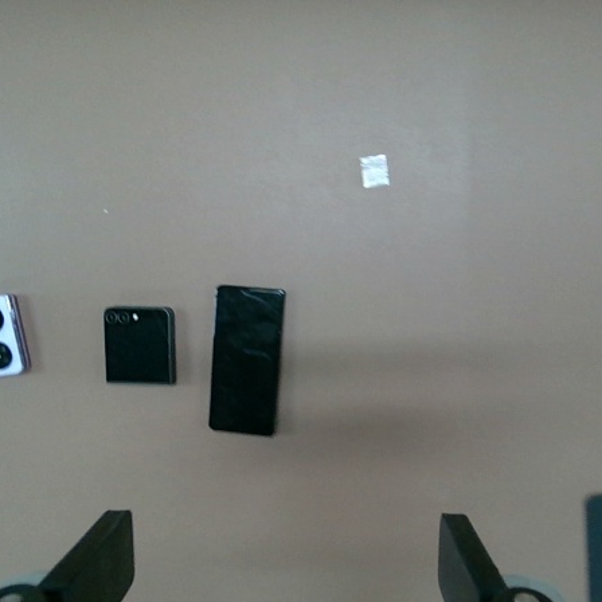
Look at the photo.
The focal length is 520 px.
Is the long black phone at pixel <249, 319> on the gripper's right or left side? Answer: That's left.
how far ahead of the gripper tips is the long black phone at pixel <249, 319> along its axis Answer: 15.0in in the pointing direction.
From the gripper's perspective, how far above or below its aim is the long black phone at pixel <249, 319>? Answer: Jog 1.5in up.
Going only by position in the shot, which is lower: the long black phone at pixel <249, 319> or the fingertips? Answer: In the shot, the fingertips appear lower than the long black phone at pixel <249, 319>.
